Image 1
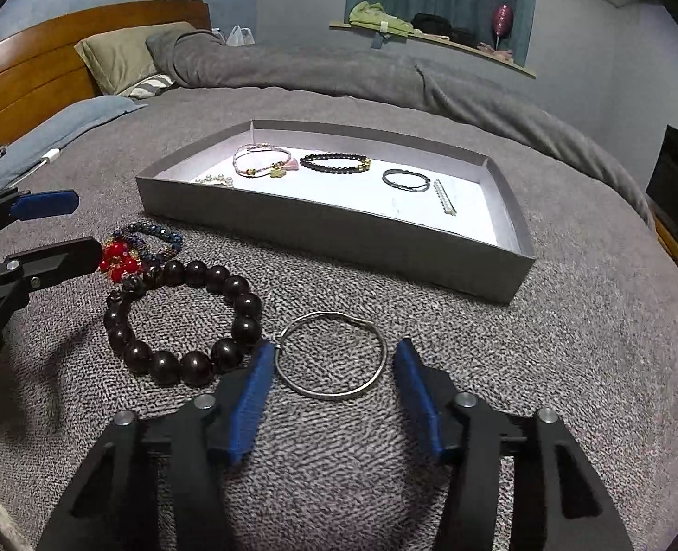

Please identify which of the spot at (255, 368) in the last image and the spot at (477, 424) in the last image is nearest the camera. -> The spot at (477, 424) in the last image
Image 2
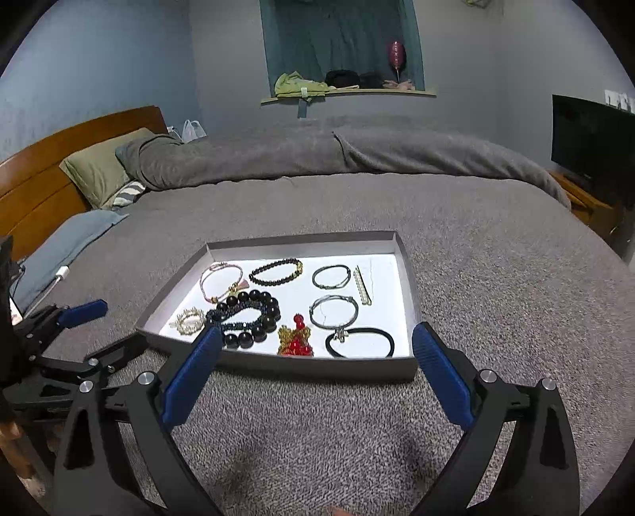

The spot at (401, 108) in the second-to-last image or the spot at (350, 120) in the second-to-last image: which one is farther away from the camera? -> The spot at (401, 108) in the second-to-last image
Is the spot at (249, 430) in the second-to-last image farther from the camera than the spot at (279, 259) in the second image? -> No
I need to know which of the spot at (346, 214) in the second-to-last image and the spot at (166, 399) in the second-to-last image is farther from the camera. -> The spot at (346, 214) in the second-to-last image
